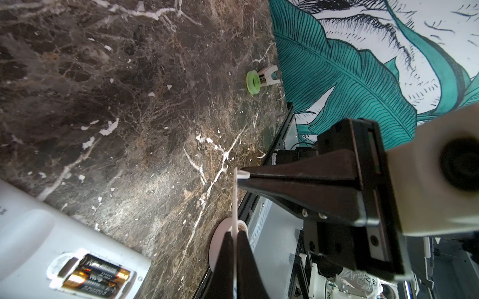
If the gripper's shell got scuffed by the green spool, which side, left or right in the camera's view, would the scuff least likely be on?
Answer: left
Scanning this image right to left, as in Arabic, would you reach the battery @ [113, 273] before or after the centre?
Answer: after
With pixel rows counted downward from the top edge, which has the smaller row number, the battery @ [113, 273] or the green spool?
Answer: the green spool
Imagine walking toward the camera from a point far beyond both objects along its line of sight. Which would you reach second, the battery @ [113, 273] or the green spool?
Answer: the battery
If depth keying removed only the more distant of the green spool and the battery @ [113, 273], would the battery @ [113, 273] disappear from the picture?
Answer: no
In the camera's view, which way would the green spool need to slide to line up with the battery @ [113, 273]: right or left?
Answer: left
